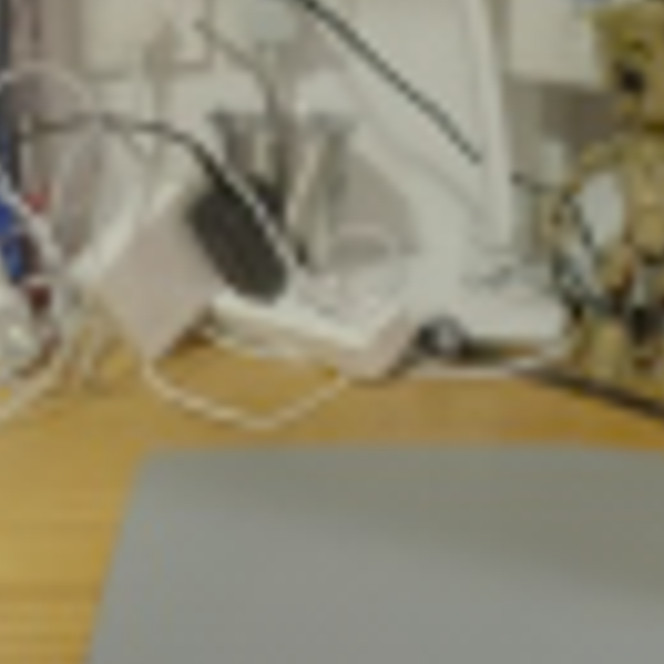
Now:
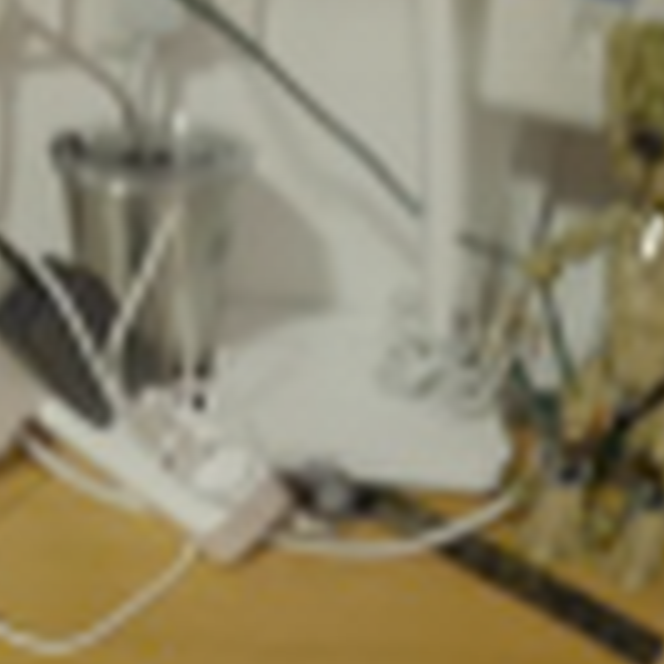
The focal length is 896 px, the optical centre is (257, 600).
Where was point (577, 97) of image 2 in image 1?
[578, 67]
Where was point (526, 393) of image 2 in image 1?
[573, 280]
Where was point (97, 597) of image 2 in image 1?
[282, 402]
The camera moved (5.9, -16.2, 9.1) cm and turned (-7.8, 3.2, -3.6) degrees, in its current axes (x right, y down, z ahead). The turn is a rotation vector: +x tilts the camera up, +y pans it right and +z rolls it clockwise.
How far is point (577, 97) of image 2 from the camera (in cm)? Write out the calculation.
Same point in image 1: (578, 67)
Lens distortion: too large to triangulate
Depth: about 34.5 cm
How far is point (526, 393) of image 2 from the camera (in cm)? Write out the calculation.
Same point in image 1: (573, 280)
Lens distortion: too large to triangulate
Depth: about 41.8 cm
